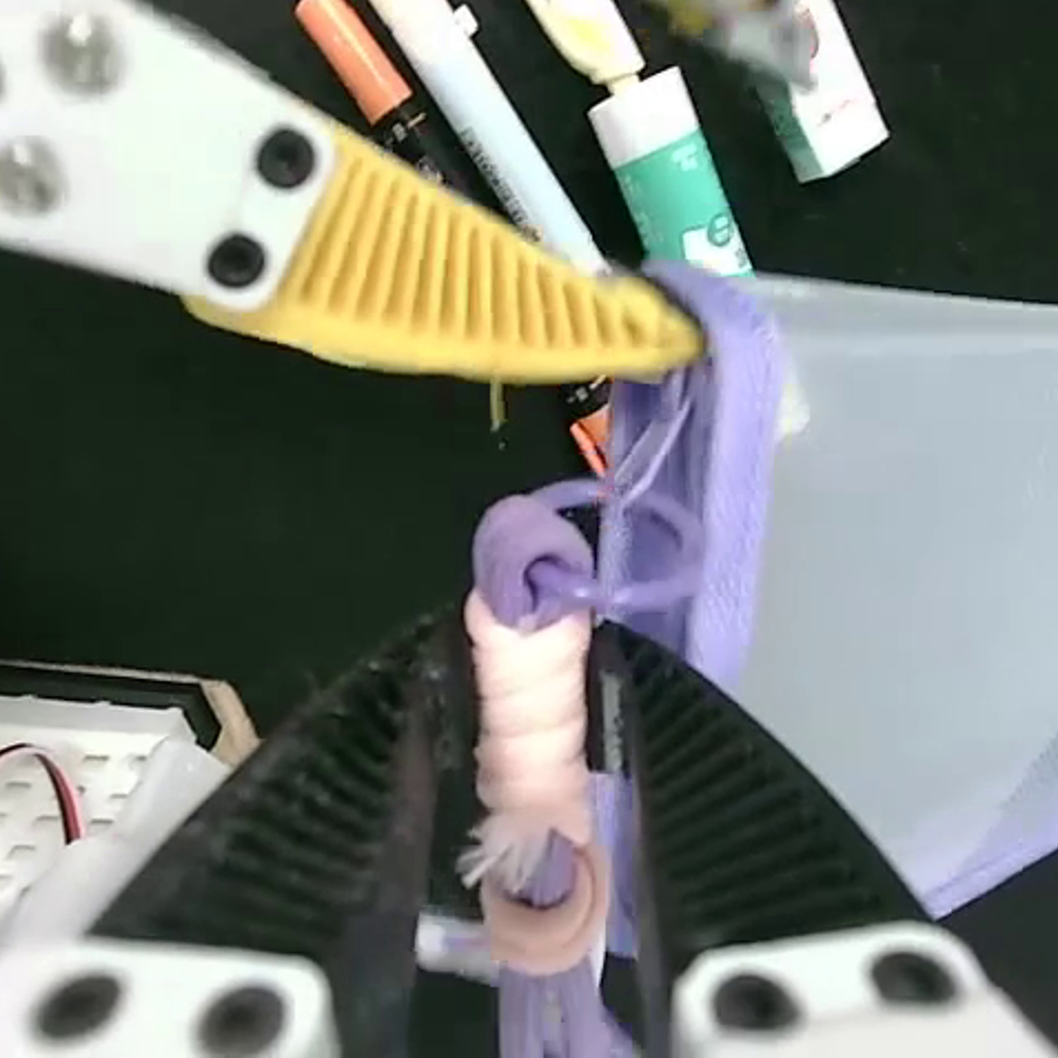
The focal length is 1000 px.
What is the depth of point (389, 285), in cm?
11.4
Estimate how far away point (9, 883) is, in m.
0.225
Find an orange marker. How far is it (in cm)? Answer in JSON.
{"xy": [364, 69], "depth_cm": 20.3}
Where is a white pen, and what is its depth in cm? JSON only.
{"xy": [460, 116], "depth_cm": 20.8}
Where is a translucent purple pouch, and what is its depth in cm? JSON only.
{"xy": [997, 529], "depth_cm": 25.3}
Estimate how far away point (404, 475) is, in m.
0.235
